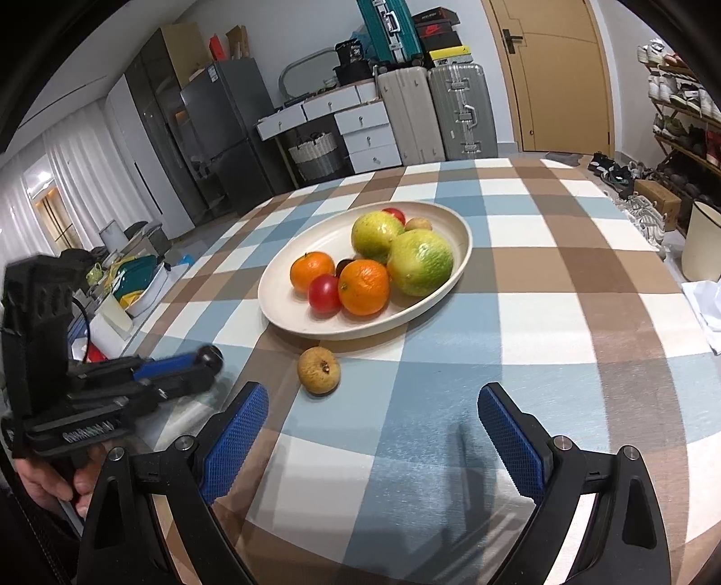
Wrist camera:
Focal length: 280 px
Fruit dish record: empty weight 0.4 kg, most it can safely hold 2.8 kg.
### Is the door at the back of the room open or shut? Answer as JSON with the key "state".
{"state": "shut"}

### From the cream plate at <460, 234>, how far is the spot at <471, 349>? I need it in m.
0.124 m

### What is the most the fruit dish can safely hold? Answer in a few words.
2.8 kg

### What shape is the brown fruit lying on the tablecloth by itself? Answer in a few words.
Roughly round

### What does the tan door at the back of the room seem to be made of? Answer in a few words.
Wood

